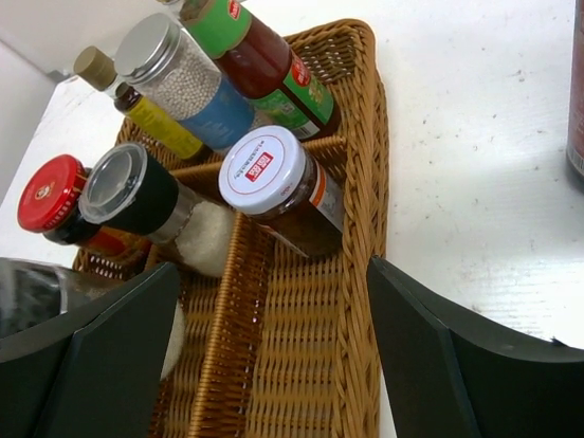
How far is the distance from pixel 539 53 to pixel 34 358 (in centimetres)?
37.7

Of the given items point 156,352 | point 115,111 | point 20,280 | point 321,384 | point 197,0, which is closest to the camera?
point 156,352

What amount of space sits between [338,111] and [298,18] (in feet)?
0.625

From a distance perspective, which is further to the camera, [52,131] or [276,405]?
[52,131]

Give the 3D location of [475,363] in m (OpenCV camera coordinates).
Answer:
(0.029, 0.023, 0.066)

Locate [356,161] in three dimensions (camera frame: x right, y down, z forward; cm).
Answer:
(4.3, -3.9, 28.3)

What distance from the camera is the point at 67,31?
726mm

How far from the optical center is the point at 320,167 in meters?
0.286

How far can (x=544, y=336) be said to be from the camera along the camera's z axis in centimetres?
24.2

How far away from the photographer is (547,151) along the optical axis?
28.6 cm

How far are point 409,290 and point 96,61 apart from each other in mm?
333

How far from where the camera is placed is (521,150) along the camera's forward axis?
29.5 cm

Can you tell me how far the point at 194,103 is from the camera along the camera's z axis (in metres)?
0.328

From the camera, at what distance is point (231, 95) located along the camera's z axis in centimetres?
34.7

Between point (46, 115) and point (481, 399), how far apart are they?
2.839ft

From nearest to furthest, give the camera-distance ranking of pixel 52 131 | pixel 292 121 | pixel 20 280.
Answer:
pixel 20 280 → pixel 292 121 → pixel 52 131

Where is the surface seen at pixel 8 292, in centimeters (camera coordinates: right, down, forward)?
(-13.1, 3.4, 18.9)

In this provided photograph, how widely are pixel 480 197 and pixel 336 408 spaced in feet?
0.579

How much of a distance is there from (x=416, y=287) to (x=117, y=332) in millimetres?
76

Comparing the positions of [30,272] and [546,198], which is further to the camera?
[546,198]

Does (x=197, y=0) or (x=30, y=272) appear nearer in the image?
(x=30, y=272)

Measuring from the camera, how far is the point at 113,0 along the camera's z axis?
0.652 m

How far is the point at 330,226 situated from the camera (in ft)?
0.979
